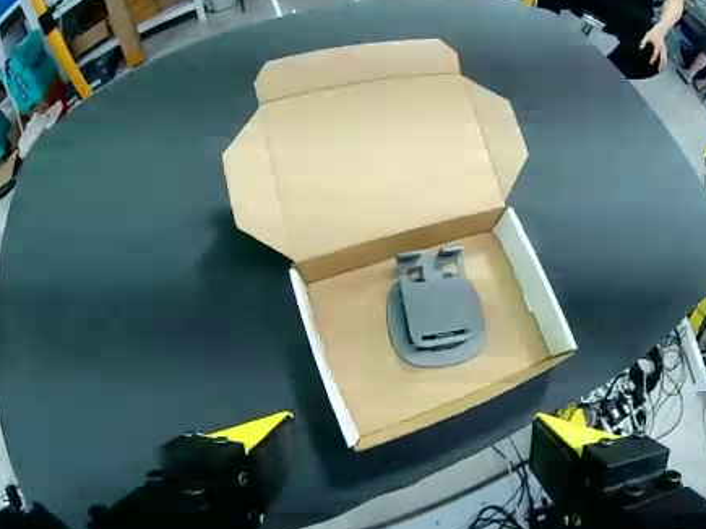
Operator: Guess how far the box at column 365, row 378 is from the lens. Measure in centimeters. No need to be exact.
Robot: 26 cm
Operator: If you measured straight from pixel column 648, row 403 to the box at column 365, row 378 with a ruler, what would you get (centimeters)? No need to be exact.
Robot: 135 cm
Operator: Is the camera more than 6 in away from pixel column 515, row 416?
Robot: Yes
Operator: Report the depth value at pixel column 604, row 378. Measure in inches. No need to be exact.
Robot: 10 in
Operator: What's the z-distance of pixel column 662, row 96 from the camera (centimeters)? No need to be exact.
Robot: 165 cm
